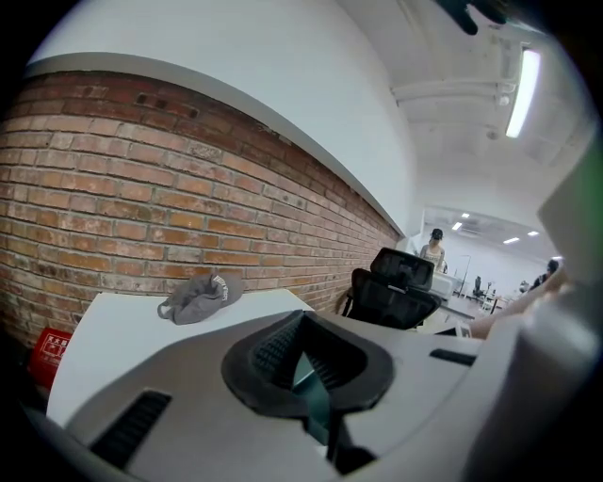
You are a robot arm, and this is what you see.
The estimated depth of point (x=425, y=195) from the camera is 217 centimeters.
From where the picture was taken, point (x=421, y=209) is about 221 centimeters away.
A string stretched from point (x=332, y=307) to point (x=421, y=209) would measure 256 centimeters.
Looking at point (x=332, y=307) and point (x=247, y=211), the one further back is point (x=332, y=307).
Between point (x=372, y=189) and point (x=416, y=133), the one closer to the camera is point (x=372, y=189).
Relative to the camera, point (x=307, y=267) sits at a depth of 84 centimeters.
